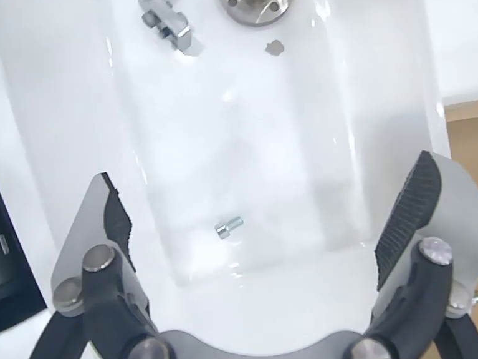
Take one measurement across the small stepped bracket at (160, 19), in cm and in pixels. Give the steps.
Physical size ≈ 2.9 cm
Edges: (144, 23), (183, 14)
Size in the image = √((183 − 144)² + (23 − 14)²) = 40 px
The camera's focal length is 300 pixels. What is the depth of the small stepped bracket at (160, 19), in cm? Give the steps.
Distance = focal length × physical size ÷ size in the image = 300 × 2.9 ÷ 40 = 21.8 cm
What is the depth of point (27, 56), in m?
0.23
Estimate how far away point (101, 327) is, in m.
0.07
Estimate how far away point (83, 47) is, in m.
0.23
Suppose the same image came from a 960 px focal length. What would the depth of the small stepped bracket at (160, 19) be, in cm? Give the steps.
Distance = focal length × physical size ÷ size in the image = 960 × 2.9 ÷ 40 = 69.6 cm
